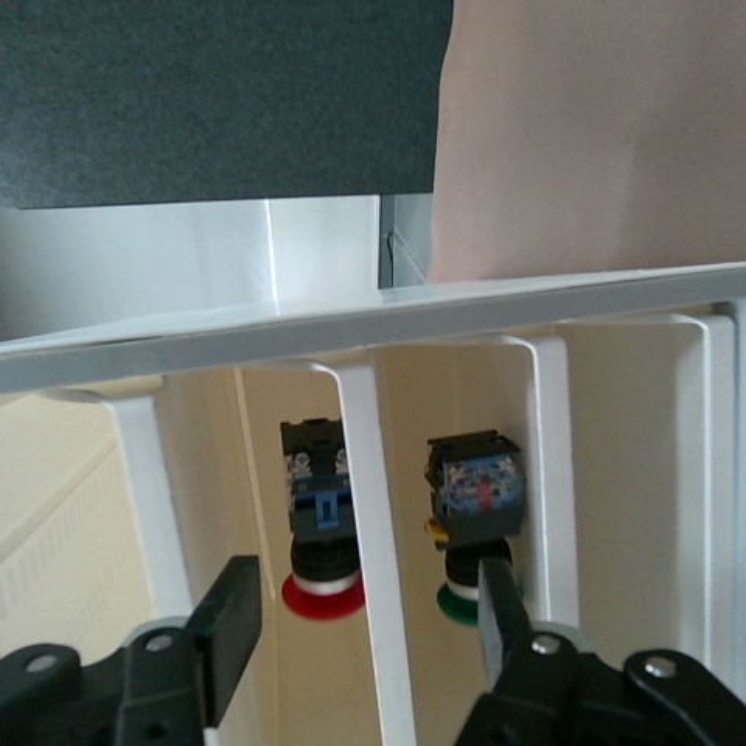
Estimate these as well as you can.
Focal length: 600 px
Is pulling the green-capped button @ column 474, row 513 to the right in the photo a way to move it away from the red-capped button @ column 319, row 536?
yes

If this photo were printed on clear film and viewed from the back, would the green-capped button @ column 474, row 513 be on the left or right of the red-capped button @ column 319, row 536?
left

